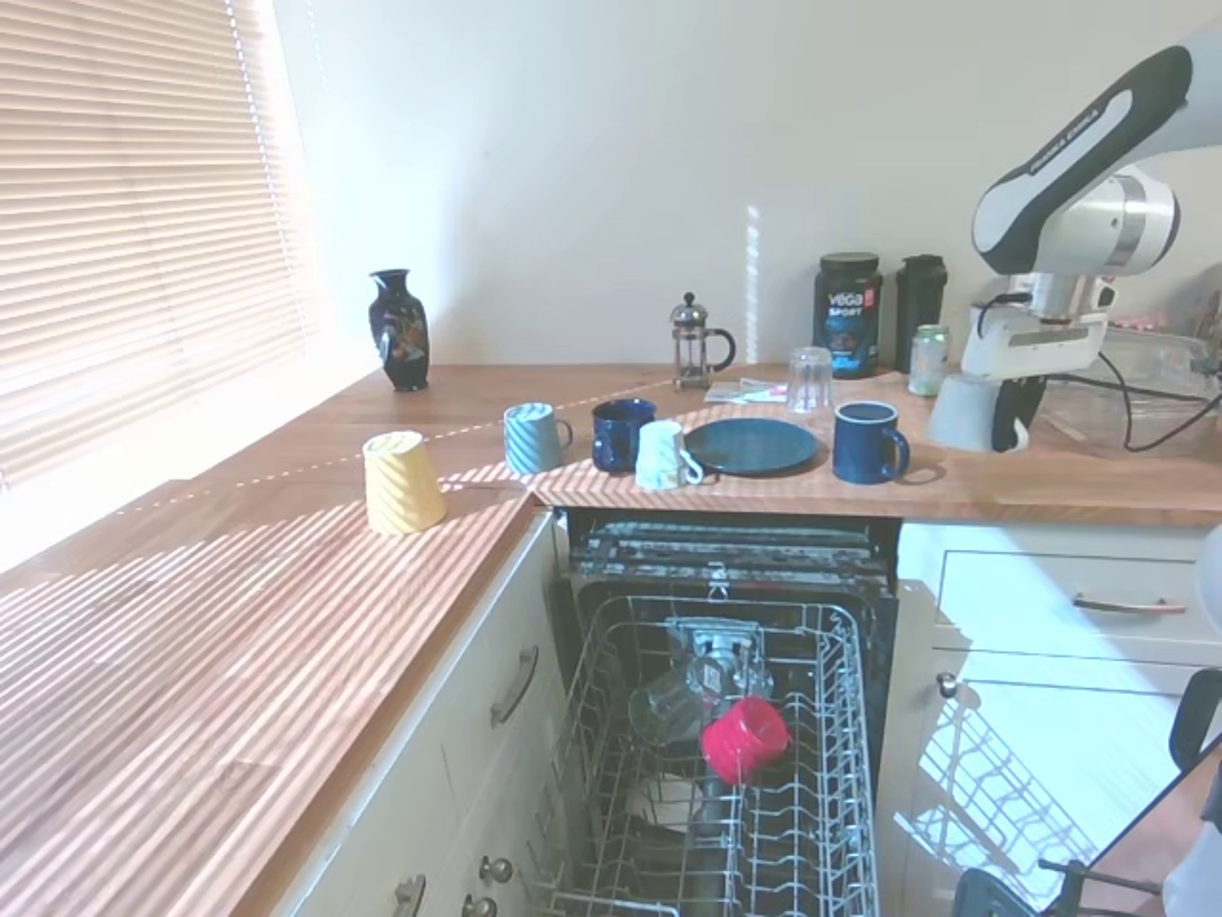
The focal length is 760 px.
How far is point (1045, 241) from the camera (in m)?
0.72
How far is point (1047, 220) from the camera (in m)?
0.70
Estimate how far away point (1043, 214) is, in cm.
69.7
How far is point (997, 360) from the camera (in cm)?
85.3
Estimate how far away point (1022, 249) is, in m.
0.73
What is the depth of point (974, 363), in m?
0.86
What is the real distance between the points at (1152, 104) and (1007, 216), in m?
0.16
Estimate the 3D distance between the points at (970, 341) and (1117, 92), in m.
0.30
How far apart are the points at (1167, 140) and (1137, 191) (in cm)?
14.8
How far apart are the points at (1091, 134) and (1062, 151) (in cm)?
3.2
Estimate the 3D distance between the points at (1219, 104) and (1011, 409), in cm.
41.7
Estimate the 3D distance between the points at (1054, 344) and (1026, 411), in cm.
8.5
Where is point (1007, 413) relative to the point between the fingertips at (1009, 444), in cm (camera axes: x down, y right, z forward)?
-3.7, -1.4, -2.3
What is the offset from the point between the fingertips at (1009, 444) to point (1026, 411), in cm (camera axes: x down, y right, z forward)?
-3.9, 0.8, -2.4
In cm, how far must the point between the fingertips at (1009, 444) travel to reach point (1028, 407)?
5.2
